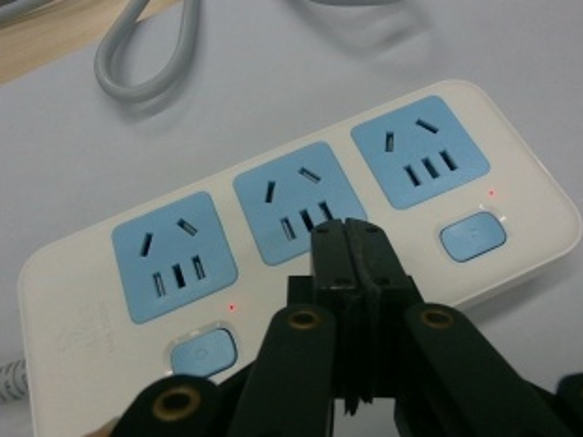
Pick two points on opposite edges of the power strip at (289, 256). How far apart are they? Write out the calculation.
Real span ≈ 16.5 cm
Edges: (26, 358), (537, 161)
Span in the image = sqrt((537 - 26)^2 + (358 - 161)^2) = 548 px
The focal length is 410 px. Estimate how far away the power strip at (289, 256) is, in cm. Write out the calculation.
Distance from the camera = focal length * real span / span in the image = 410 * 16.5 / 548 = 12.3 cm
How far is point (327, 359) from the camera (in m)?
0.061
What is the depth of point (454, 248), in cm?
11.8
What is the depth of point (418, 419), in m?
0.068
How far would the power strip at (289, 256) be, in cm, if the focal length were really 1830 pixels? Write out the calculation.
Distance from the camera = focal length * real span / span in the image = 1830 * 16.5 / 548 = 55.1 cm
